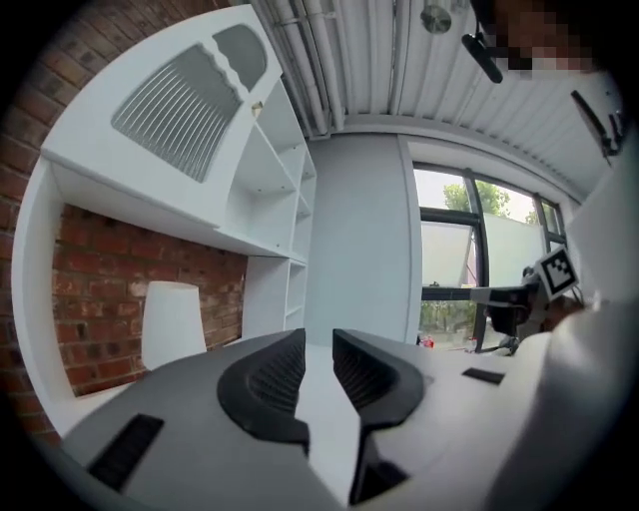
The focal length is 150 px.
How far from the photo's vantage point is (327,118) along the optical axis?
1.232m

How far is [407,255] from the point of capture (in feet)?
3.716

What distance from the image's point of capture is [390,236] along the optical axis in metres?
1.183

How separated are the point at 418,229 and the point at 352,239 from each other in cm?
58.1

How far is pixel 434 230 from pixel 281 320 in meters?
1.782

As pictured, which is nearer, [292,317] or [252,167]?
[252,167]

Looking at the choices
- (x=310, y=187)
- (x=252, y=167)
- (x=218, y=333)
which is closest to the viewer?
(x=252, y=167)

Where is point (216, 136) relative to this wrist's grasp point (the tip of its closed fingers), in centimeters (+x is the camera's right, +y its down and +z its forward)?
(-21.1, -28.7, 10.6)

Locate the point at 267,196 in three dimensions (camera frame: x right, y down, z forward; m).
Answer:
(-0.265, -0.296, 0.714)

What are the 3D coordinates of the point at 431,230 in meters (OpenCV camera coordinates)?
(1.263, -0.276, 1.463)

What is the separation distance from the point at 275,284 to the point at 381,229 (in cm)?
97.3

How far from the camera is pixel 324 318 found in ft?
3.855

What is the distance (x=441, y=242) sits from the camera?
142.4cm

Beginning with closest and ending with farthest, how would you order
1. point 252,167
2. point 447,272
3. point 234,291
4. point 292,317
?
point 252,167, point 234,291, point 292,317, point 447,272

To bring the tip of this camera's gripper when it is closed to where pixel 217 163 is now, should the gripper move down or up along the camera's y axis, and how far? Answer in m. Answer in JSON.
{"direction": "up", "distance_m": 0.229}

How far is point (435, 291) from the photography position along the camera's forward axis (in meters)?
1.273

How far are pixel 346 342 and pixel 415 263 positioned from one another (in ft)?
4.174

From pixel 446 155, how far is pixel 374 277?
1.751 metres

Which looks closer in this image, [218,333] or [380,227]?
[218,333]

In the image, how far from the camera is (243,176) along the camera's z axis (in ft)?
1.896

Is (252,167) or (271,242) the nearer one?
(252,167)

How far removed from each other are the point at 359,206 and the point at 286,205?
0.802 metres

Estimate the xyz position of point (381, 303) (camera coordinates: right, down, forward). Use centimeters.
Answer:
(49.3, 39.2, 111.4)

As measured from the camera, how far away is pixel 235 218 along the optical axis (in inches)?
24.23

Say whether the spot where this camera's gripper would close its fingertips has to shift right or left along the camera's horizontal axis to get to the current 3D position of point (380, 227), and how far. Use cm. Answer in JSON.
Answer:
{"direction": "right", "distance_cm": 50.9}

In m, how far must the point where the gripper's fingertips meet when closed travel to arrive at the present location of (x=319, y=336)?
1.223

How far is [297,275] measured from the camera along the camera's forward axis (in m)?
0.933
